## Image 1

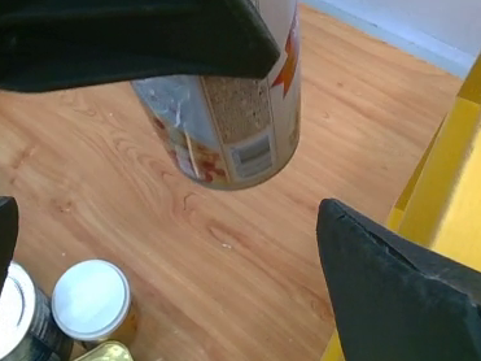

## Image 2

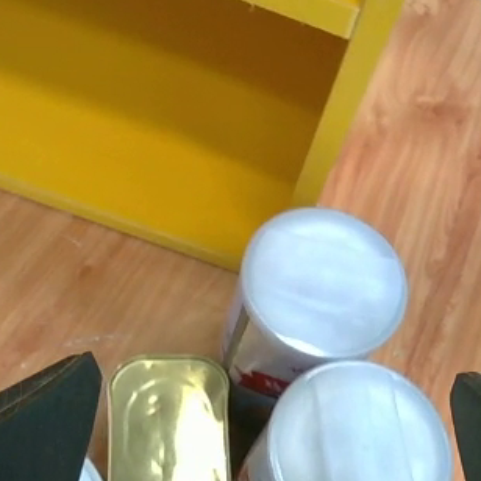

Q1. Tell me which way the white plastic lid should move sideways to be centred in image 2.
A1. Left

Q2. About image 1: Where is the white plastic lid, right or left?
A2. Left

